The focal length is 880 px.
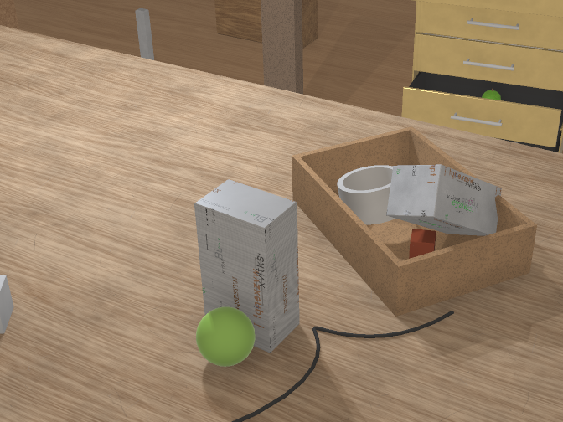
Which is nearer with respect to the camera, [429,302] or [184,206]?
[429,302]

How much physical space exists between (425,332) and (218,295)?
0.249 m

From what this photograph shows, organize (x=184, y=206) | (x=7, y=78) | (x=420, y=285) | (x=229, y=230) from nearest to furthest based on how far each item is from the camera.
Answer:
(x=229, y=230) → (x=420, y=285) → (x=184, y=206) → (x=7, y=78)

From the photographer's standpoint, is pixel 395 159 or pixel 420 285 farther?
pixel 395 159

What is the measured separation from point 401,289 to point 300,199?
0.274m

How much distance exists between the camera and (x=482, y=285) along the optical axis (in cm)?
110.5

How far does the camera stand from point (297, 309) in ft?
3.424

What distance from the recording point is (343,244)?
116.0cm

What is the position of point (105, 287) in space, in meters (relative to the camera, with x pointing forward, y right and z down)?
(1.132, -0.225, 0.098)

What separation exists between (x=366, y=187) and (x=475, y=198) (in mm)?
187

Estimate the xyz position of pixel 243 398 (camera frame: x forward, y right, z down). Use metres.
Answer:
(0.958, -0.042, 0.204)

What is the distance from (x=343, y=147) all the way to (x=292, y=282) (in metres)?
0.327

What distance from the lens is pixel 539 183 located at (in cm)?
131.8

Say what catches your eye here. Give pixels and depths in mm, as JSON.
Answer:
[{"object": "block", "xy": [421, 242], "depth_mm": 1143}]

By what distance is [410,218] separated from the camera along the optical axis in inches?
43.83

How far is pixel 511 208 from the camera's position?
3.688ft

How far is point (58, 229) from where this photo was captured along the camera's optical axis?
1248mm

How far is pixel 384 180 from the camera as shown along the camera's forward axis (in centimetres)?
124.5
